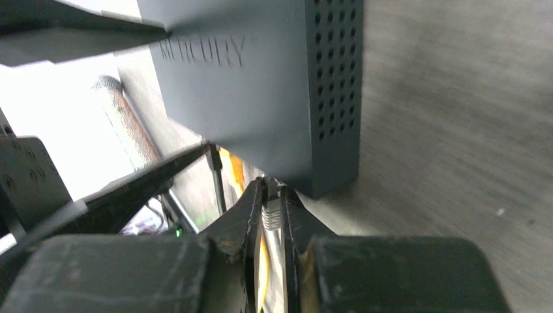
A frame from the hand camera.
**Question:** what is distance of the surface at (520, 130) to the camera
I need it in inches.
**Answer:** 2.6

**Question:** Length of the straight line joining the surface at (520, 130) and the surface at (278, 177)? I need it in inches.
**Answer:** 3.0

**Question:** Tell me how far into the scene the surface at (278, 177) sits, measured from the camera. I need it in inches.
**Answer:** 4.5

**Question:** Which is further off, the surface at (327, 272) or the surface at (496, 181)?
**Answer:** surface at (496, 181)

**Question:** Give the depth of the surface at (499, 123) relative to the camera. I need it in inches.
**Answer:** 2.7

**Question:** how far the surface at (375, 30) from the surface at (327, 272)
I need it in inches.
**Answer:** 3.1

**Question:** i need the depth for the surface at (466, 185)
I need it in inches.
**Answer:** 3.2

